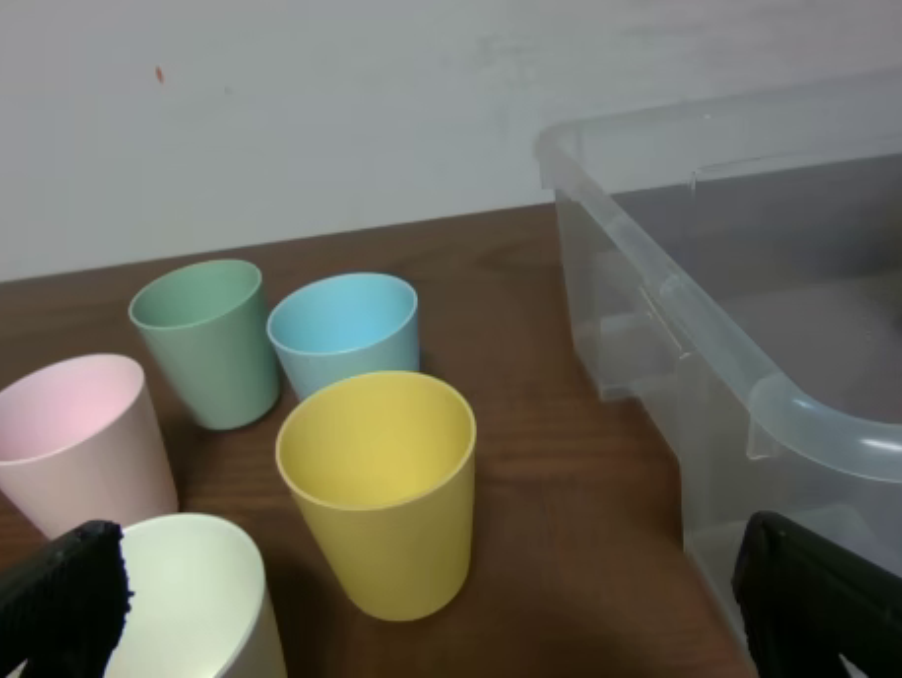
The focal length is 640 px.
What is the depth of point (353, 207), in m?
0.59
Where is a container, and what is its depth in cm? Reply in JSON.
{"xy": [843, 420], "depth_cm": 14.8}
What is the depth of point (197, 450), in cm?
37.7
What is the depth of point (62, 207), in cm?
58.8
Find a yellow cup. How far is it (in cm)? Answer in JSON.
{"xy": [377, 440], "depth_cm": 28.4}
